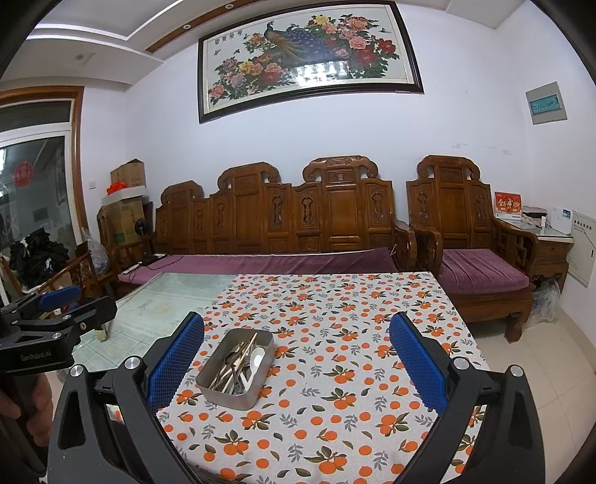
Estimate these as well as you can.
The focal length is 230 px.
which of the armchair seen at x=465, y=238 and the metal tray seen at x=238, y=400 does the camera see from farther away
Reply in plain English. The armchair is further away.
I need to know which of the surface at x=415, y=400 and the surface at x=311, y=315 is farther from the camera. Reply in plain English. My answer is the surface at x=311, y=315.
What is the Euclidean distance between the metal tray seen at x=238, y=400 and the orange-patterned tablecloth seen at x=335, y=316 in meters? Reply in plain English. The distance is about 0.387 m.
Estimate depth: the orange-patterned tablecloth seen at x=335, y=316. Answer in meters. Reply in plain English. Estimated at 0.657 m.
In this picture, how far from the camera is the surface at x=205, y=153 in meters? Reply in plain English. The camera is 1.724 m from the surface at x=205, y=153.
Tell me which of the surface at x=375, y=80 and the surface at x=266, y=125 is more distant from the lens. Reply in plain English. The surface at x=266, y=125 is the farther one.
